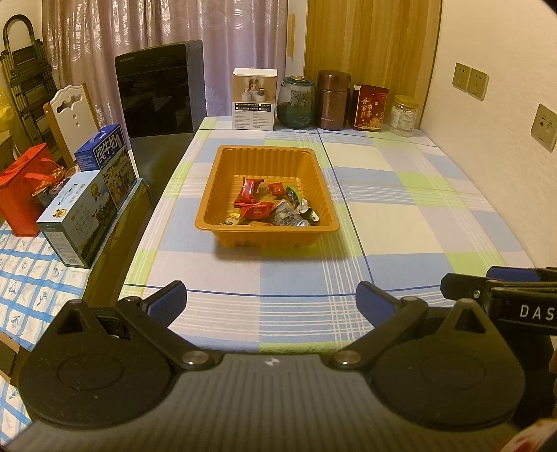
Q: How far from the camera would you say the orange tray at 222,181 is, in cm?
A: ~50.6 cm
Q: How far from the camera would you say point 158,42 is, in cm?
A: ~128.6 cm
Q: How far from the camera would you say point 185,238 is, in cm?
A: ~43.7 cm
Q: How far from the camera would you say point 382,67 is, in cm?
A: ~75.8 cm
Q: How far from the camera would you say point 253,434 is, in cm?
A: ~3.7 cm
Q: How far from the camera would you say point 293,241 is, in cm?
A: ~41.0 cm
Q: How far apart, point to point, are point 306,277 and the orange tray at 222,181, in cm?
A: ~25.1 cm
